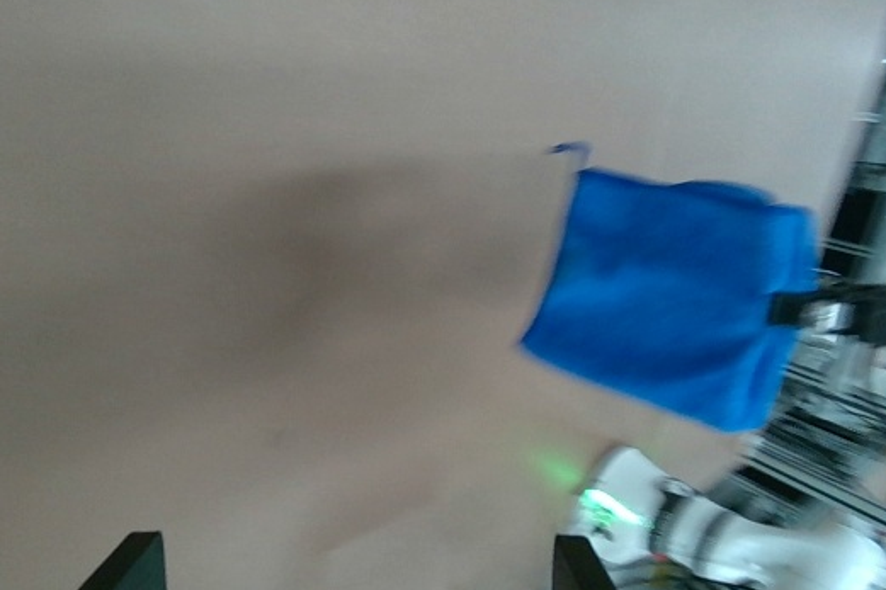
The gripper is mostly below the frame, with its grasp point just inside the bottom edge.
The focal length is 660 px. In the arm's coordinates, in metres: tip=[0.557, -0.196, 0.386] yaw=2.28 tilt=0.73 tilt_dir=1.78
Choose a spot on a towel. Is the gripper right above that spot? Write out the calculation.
Towel: pixel (674, 301)
Going straight down, the gripper lands at: (25, 241)
Error right in the image ≈ 0.324 m
Error up in the image ≈ -0.041 m
Image right, in the arm's axes = (cos(yaw), sin(yaw)) = (cos(2.28), sin(2.28)) = (-0.651, 0.759)
Image up, in the arm's axes = (-sin(yaw), cos(yaw)) = (-0.759, -0.651)
Move = error right × image right + error up × image up = 0.324 × (-0.651, 0.759) + (-0.041) × (-0.759, -0.651) = (-0.180, 0.273) m
Goal = tip + move = (0.557, -0.196) + (-0.180, 0.273) = (0.377, 0.077) m
Distance to move = √((-0.180)² + 0.273²) = 0.327 m
Lined up (within 0.02 m)? 0.327 ≥ 0.02, so no
